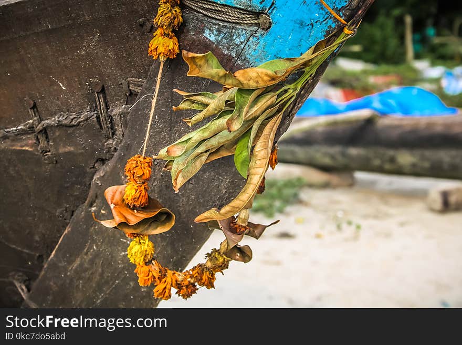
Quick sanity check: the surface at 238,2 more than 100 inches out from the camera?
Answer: Nope.
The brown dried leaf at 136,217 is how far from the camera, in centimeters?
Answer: 128.3 centimeters.
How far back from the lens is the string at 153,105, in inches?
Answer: 52.5 inches.
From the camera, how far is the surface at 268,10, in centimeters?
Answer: 126.0 centimeters.
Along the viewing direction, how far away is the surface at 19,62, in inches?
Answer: 57.0 inches.
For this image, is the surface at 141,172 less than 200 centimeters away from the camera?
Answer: Yep.
